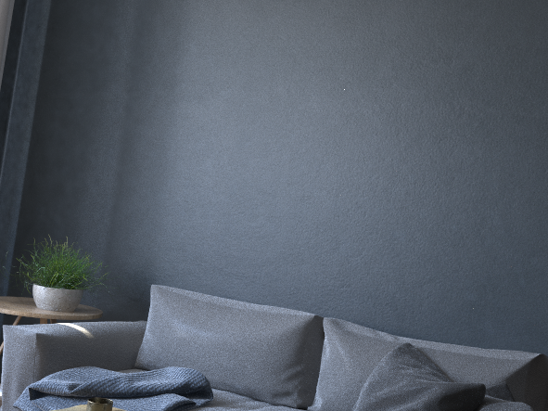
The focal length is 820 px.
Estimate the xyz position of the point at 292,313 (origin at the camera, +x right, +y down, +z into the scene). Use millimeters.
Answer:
(77, 448, 3456)

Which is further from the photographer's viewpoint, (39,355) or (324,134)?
(324,134)

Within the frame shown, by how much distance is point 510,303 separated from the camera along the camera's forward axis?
3303 millimetres

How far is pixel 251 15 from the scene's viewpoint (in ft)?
13.2

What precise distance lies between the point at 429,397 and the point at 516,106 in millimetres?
1311

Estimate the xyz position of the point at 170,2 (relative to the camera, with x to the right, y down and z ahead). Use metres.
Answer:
(-0.55, -1.07, 4.28)

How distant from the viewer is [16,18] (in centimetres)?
474

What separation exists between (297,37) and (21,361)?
1895 mm

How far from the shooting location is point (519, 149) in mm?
3334

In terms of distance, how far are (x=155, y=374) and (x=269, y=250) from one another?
0.85 m

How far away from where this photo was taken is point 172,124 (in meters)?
4.19

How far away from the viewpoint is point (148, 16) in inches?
171

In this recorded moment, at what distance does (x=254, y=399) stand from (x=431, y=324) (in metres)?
0.80

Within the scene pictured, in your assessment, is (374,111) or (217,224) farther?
(217,224)

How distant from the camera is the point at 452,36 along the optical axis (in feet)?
11.5

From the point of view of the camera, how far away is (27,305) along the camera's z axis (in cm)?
395

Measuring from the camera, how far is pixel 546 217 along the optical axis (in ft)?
10.7

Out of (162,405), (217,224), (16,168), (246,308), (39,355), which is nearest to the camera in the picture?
(162,405)

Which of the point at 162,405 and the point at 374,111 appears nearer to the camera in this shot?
the point at 162,405

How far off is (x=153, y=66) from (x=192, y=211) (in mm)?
816

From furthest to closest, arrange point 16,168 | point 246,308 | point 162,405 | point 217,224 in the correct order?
point 16,168, point 217,224, point 246,308, point 162,405

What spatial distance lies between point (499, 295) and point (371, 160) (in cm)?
80

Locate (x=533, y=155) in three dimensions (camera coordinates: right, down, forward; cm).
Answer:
(105, -20, 331)
